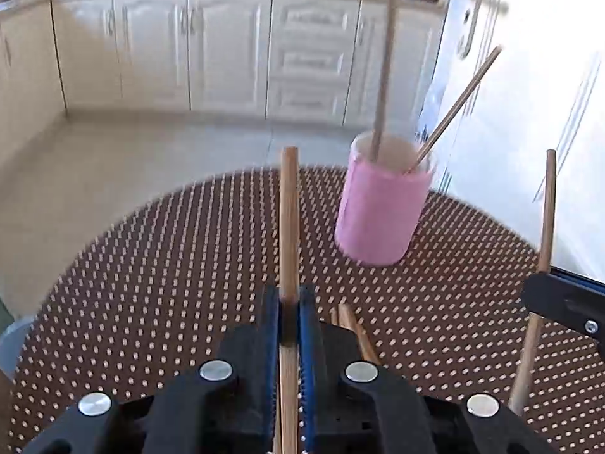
Of the two ends of the x-interval covering the chopstick at pixel (523, 377) and the pink cup at pixel (382, 197), which, left or right, is set by the chopstick at pixel (523, 377)? Answer: Right
Splitting the image with a vertical line between the chopstick at pixel (523, 377) and the pink cup at pixel (382, 197), is the pink cup at pixel (382, 197) in the left or right part? Answer: Left
In a depth map where nearer surfaces are rendered brighter, which of the chopstick at pixel (523, 377) or the pink cup at pixel (382, 197) would appear darker? Answer: The pink cup
To crop the chopstick at pixel (523, 377) out of the photo while keeping the pink cup at pixel (382, 197), which edge should you trim from: bottom or top? Answer: Bottom
If a sensor reports each object's distance from the lens in meters, which reading would be higher, the chopstick at pixel (523, 377) or the pink cup at pixel (382, 197)? Answer: The pink cup
